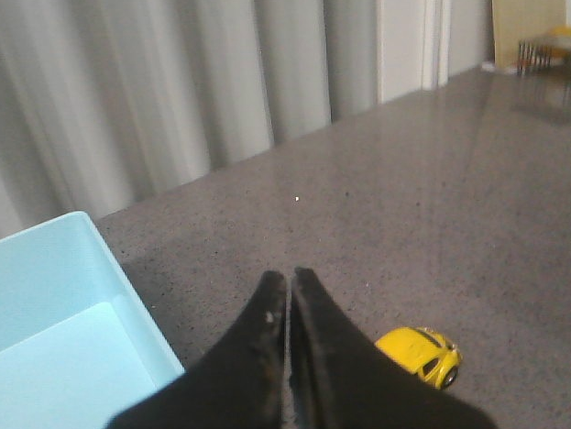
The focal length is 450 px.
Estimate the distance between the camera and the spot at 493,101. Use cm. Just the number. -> 80
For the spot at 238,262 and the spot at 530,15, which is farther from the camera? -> spot at 530,15
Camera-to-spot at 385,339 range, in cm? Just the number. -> 33
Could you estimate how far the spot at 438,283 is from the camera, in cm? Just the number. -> 43
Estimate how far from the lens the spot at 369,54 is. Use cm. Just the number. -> 81
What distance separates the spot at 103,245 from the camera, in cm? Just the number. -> 34
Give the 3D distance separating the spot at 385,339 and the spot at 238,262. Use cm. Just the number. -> 20
